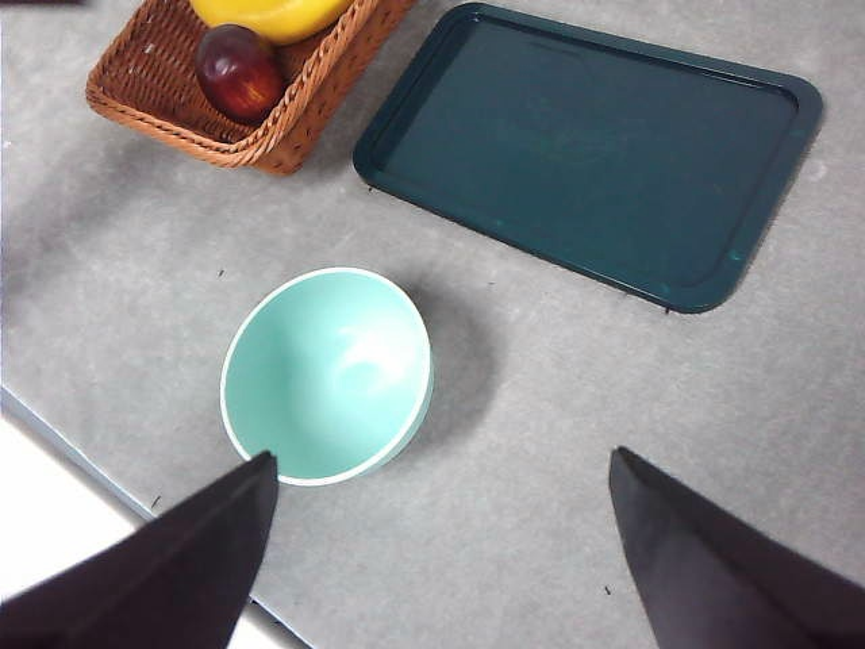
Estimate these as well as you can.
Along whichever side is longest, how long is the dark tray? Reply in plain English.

Approximately 27.5 cm.

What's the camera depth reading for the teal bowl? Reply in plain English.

I'd say 38.2 cm.

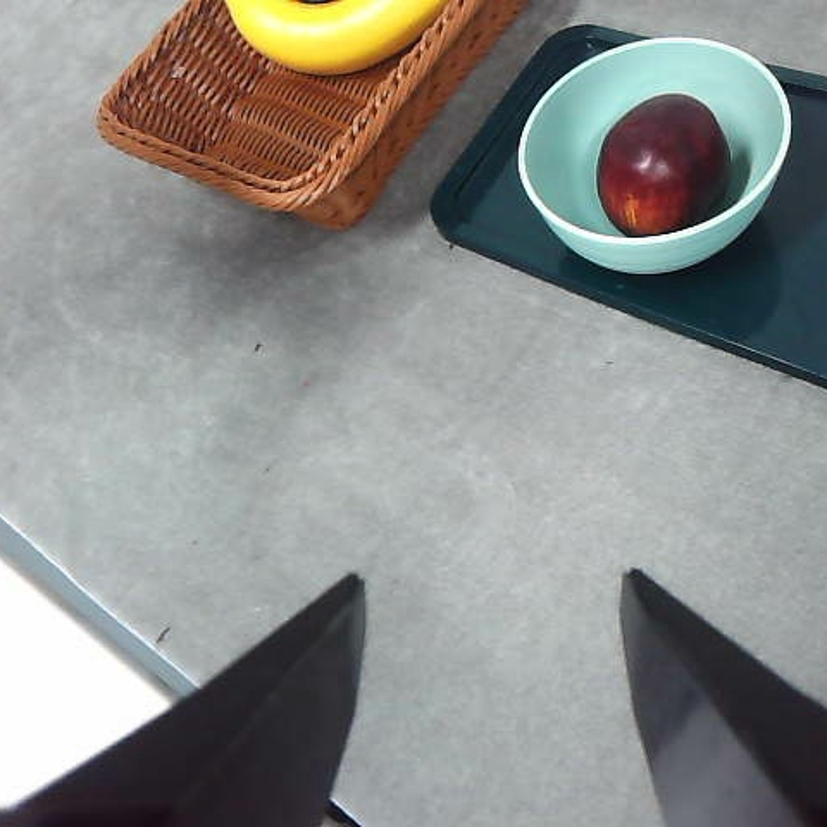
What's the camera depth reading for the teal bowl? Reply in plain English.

I'd say 38.8 cm.

